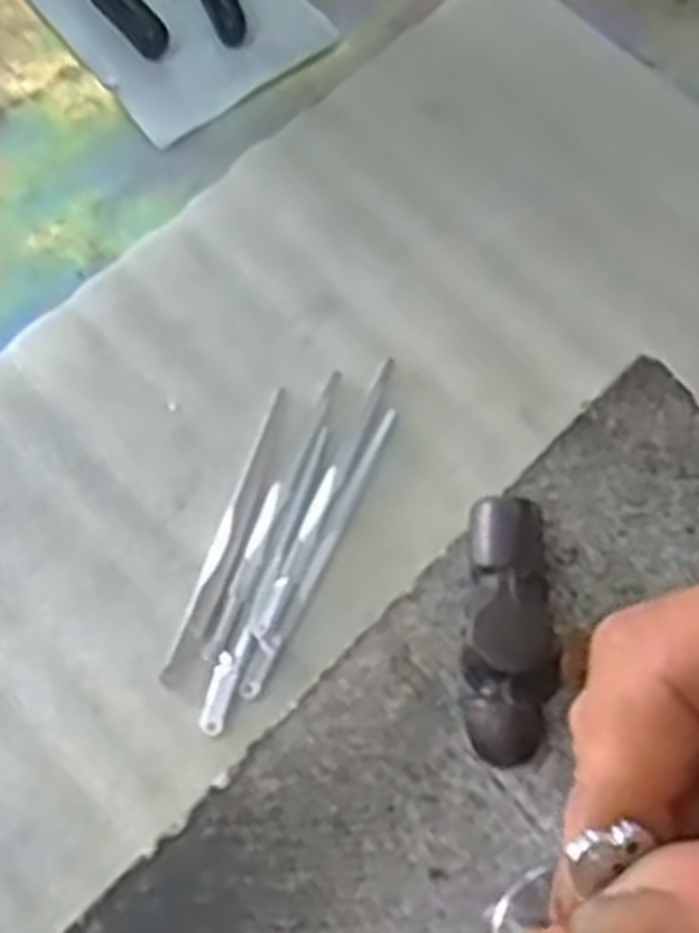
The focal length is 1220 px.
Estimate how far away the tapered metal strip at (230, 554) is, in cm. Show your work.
Edge pixels: (285, 399), (167, 686)
Actual size ≈ 9.7 cm
Apparent size = sqrt((285 - 167)^2 + (686 - 399)^2) = 310 px
Distance = focal length * actual size / apparent size = 1220 * 9.7 / 310 = 38.2 cm
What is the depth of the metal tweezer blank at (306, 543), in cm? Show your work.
Edge pixels: (381, 399), (237, 696)
Actual size ≈ 10.2 cm
Apparent size = sqrt((381 - 237)^2 + (696 - 399)^2) = 330 px
Distance = focal length * actual size / apparent size = 1220 * 10.2 / 330 = 37.7 cm
